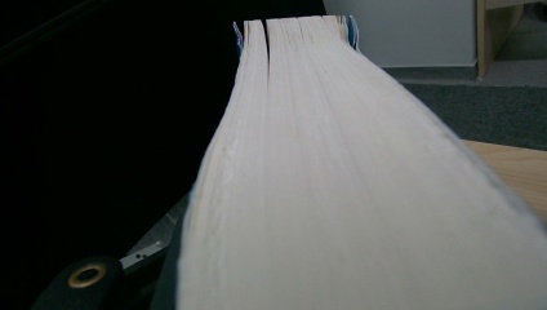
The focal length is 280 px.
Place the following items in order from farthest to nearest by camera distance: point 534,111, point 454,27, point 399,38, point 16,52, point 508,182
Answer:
point 399,38 > point 454,27 > point 534,111 > point 16,52 > point 508,182

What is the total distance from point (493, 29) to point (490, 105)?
14.68 inches

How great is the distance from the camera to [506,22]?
1.360 metres

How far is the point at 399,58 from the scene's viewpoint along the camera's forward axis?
1.498 meters

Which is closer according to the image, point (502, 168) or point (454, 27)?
point (502, 168)

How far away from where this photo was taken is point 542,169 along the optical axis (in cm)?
34.5

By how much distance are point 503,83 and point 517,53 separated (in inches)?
9.19

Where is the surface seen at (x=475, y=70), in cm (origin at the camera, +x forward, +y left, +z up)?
(131.0, -95.5, 39.8)

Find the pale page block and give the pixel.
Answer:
[336, 180]

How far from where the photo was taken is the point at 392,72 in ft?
5.177

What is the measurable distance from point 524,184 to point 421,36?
4.072 ft

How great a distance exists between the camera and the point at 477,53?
1262 mm

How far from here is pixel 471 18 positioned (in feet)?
3.875

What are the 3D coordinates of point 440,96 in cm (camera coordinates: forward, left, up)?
(135.8, -81.9, 28.6)

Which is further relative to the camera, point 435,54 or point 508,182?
point 435,54

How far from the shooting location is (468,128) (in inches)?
45.55

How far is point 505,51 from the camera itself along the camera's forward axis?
1382 millimetres

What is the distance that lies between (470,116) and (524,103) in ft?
0.613
